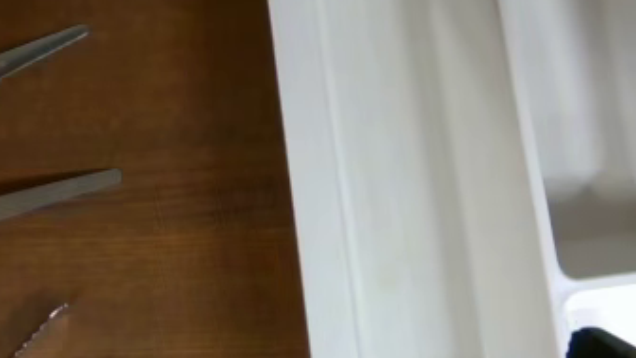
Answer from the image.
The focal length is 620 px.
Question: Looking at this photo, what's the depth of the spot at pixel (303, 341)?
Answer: Approx. 0.274 m.

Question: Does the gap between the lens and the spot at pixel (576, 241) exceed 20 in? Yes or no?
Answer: No.

